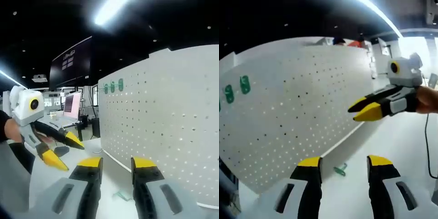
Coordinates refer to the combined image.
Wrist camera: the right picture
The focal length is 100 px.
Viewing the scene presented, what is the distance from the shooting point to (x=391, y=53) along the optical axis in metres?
1.483

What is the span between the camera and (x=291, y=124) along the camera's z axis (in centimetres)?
24.9

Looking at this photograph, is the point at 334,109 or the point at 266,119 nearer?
the point at 266,119

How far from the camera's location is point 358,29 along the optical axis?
103.91 inches

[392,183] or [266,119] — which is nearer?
[392,183]

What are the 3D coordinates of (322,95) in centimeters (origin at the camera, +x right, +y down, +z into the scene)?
(-1.8, -4.3, 30.0)

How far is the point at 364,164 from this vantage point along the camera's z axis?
0.801 feet

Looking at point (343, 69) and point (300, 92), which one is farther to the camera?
point (343, 69)

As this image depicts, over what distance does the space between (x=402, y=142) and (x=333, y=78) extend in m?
0.338

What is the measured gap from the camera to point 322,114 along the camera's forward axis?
1.015 feet

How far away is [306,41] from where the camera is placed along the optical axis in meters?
2.403

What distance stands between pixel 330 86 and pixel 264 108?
0.211 metres

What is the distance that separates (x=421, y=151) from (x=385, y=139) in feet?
0.496

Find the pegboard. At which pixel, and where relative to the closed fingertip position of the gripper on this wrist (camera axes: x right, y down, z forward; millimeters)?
[291,109], offset (-114, -53, 124)

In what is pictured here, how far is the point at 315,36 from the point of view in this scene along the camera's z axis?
2514 millimetres

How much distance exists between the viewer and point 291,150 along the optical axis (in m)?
0.253

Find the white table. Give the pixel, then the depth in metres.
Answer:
(401, 137), 0.279 metres

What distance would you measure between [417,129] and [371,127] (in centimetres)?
21.8

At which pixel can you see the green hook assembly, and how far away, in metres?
(340, 170), 0.235 metres

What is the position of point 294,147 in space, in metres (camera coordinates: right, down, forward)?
(-0.103, 0.110, 0.259)
